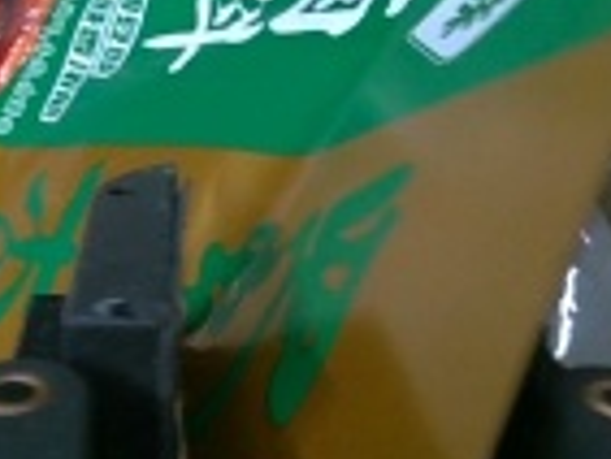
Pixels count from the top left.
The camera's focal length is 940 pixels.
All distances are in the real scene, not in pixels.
So how far is the spot at (361,400) from the spot at (6,417)?
Answer: 3 cm
From where this photo was taken, how far away is the spot at (6,417)?
Answer: 7 cm
Please report the distance between the lens and the spot at (600,344).
Answer: 12 cm
i need the depth for the spot at (153,426)
Answer: 8 cm
At what distance from the camera does the spot at (418,361) appear?
Answer: 8 cm
